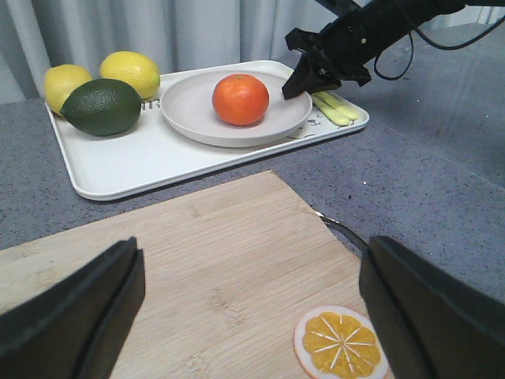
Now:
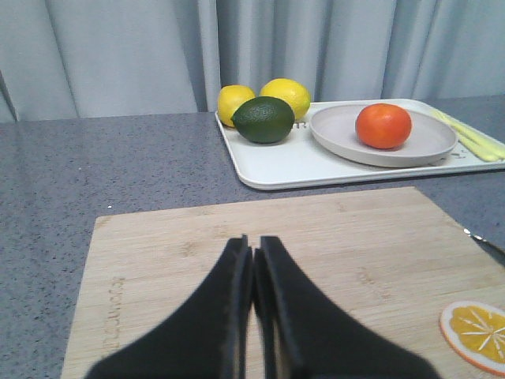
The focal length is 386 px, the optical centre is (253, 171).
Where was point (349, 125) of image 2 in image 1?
[208, 99]
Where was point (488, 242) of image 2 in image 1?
[340, 222]
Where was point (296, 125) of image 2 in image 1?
[148, 105]
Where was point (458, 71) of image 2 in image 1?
[312, 24]
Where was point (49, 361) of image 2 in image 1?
out of view
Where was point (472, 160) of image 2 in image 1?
[326, 126]
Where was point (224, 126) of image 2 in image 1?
[57, 118]
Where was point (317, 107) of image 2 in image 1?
[171, 80]
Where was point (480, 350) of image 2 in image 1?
[331, 369]
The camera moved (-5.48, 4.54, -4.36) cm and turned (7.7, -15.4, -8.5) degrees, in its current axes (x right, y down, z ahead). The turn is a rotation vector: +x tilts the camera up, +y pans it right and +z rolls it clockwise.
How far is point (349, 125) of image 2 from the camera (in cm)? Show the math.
Match in image 1: (208, 99)
Lens distortion: small
Corrected for the turn = (208, 99) rotated by (-7.7, 15.4, 8.5) degrees = (319, 153)
Disparity in x = 319 − 349 = -30 px
Pixels from centre = 319 − 253 = 66 px
Depth = (focal length × move right − pixels from centre × move ahead) / disparity = (386 × (-5.48) − 66 × (-4.36)) / (-30) = (-2115.28 − (-287.76)) / (-30) = -1827.52 / (-30) = 60.9 cm
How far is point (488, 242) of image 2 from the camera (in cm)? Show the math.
Match in image 1: (340, 222)
Lens distortion: small
Corrected for the turn = (340, 222) rotated by (-7.7, 15.4, 8.5) degrees = (449, 307)
Disparity in y = 307 − 242 = 65 px
Pixels from centre = 307 − 171 = 136 px
Depth = (focal length × move down − pixels from centre × move ahead) / disparity = (386 × 4.54 − 136 × (-4.36)) / 65 = (1752.44 − (-592.96)) / 65 = 2345.4 / 65 = 36.1 cm
